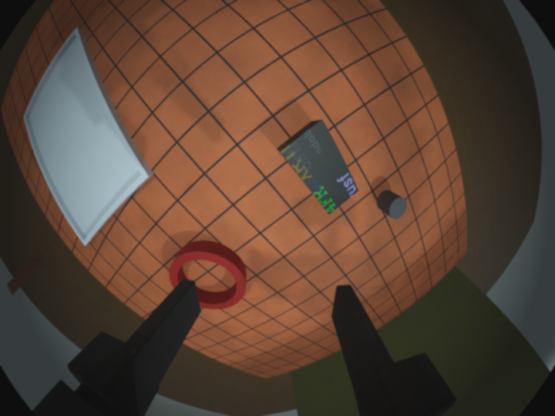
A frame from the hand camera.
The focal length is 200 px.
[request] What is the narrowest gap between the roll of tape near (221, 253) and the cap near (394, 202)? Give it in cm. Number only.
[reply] 18
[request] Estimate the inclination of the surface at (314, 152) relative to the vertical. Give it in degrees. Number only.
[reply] 70
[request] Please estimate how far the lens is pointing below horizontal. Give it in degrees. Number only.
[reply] 67
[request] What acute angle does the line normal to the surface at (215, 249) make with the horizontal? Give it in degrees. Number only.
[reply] 0
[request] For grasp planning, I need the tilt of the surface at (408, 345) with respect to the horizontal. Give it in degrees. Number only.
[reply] 90
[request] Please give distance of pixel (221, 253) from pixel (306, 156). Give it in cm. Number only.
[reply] 14
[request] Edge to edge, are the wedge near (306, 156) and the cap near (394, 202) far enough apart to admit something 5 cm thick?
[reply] Nope
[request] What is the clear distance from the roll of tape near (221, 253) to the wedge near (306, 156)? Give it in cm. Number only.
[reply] 12
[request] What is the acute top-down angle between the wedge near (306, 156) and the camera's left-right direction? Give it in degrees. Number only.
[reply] 51
